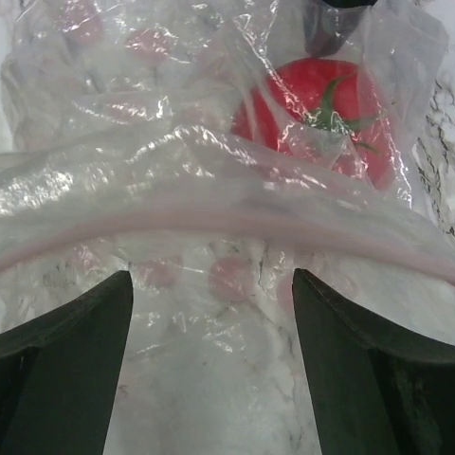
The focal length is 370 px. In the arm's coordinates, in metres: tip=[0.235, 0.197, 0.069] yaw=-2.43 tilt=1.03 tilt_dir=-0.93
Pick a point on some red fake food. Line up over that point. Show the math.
Red fake food: at (331, 81)
Where the gripper would land: (203, 281)
Error right in the image ≈ 0.060 m
Error up in the image ≈ 0.095 m
Image right, in the arm's axes = (cos(yaw), sin(yaw)) = (cos(-2.43), sin(-2.43)) = (-0.757, -0.653)
Image up, in the arm's axes = (-sin(yaw), cos(yaw)) = (0.653, -0.757)
Move = error right × image right + error up × image up = 0.060 × (-0.757, -0.653) + 0.095 × (0.653, -0.757) = (0.017, -0.111) m
Goal = tip + move = (0.235, 0.197) + (0.017, -0.111) = (0.252, 0.086) m
Length of the move = √(0.017² + (-0.111)²) = 0.112 m
Lined up before moving (within 0.02 m)? 0.112 ≥ 0.02, so no
